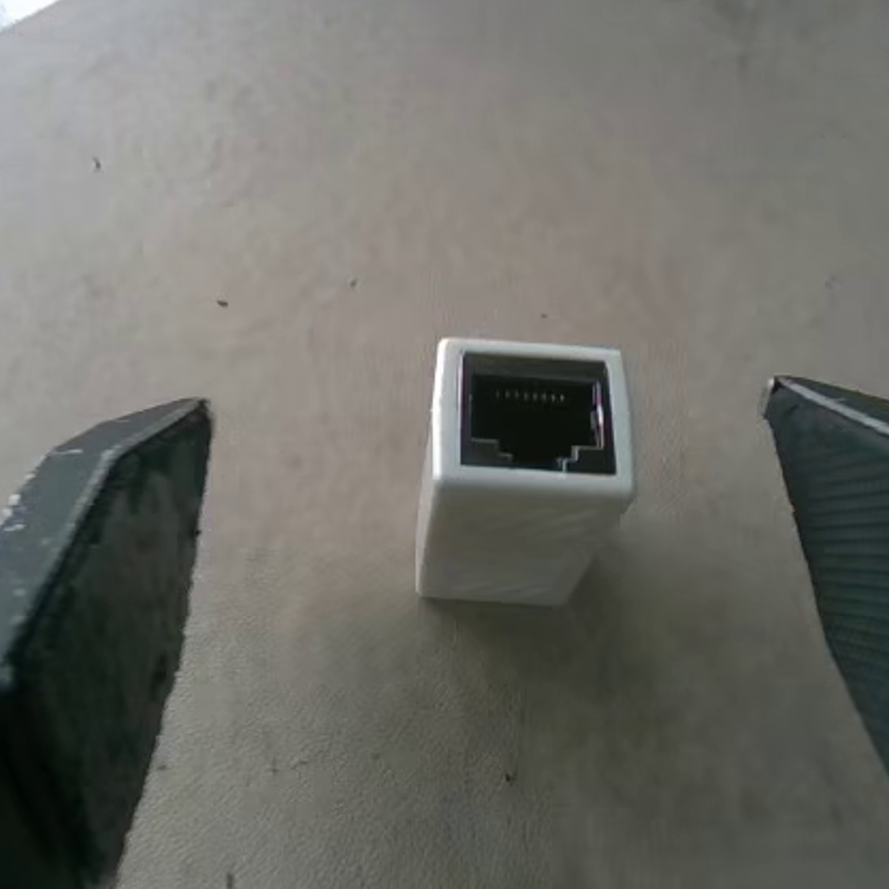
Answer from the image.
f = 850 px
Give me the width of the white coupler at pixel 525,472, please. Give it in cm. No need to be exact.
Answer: 2 centimetres.
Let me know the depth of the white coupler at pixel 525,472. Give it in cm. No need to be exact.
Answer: 8 centimetres.
